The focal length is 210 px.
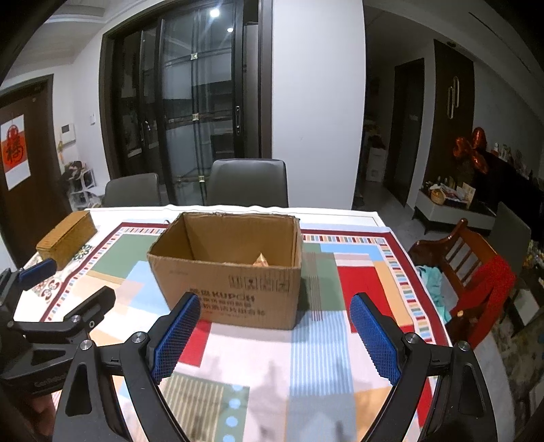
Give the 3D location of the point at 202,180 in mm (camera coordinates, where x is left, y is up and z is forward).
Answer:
(589, 435, 1592)

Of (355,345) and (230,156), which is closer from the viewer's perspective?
(355,345)

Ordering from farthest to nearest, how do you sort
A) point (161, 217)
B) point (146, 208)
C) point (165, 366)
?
point (146, 208)
point (161, 217)
point (165, 366)

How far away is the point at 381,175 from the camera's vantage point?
3.168 m

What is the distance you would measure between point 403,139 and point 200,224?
316.6 cm

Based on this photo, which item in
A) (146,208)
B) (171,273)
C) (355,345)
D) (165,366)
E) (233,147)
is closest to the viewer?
(165,366)

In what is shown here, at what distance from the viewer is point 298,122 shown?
1.192 m

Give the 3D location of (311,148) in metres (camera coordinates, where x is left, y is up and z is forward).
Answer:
(-0.240, 0.562, 1.277)

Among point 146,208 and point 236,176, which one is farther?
point 236,176

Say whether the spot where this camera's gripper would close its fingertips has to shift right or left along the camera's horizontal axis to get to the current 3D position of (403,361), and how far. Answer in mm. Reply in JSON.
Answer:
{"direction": "right", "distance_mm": 49}

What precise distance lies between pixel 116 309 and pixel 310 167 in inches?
51.88

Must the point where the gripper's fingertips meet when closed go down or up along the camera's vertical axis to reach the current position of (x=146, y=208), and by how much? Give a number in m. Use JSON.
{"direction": "up", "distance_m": 0.143}

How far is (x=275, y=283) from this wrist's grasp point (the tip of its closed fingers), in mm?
146

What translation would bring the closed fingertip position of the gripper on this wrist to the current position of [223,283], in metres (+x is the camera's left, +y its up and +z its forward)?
(0.072, -0.031, 0.151)

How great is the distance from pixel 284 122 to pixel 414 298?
3.979 feet

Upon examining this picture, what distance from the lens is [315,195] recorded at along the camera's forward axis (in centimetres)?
146.2

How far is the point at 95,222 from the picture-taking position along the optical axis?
2.249 feet

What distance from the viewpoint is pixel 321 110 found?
44.57 inches

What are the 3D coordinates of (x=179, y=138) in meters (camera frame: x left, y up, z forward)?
(0.757, 0.760, 1.417)

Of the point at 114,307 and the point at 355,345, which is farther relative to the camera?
the point at 114,307

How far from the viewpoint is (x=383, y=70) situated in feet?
7.704

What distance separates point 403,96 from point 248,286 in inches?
139.18

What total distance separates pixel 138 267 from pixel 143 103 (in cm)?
161.5

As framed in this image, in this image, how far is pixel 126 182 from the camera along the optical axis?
0.818 metres

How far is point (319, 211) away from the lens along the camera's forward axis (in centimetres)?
72.7

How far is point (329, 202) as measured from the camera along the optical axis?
1476mm

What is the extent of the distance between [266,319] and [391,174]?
11.173 feet
